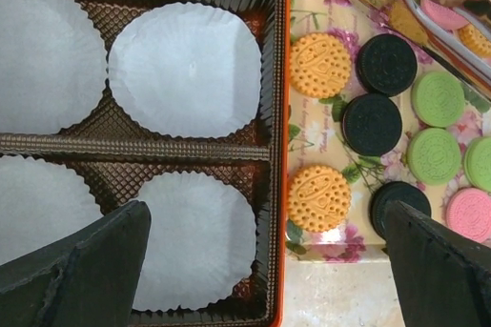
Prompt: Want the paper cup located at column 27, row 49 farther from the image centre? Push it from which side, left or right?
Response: right

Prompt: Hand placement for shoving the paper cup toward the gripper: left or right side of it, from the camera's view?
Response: left

